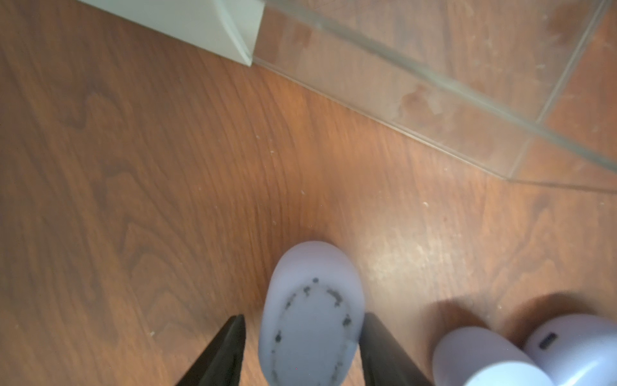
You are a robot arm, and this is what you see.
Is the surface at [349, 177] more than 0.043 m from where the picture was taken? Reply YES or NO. YES.
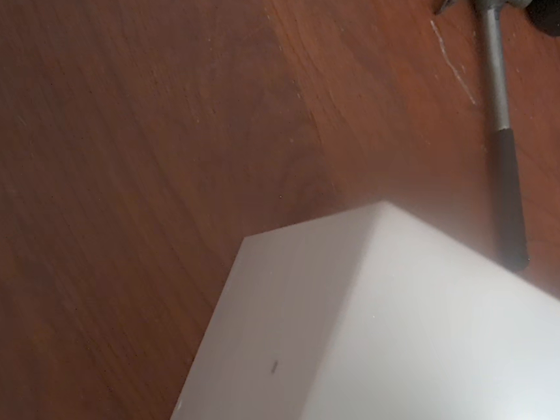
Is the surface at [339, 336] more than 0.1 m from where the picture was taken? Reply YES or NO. NO.
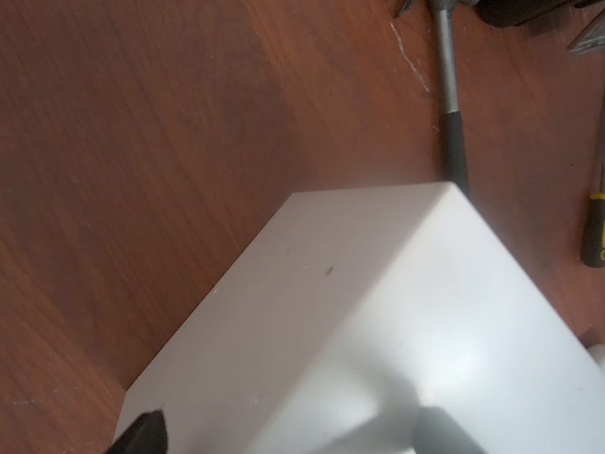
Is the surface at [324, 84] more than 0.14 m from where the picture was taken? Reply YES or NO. YES.
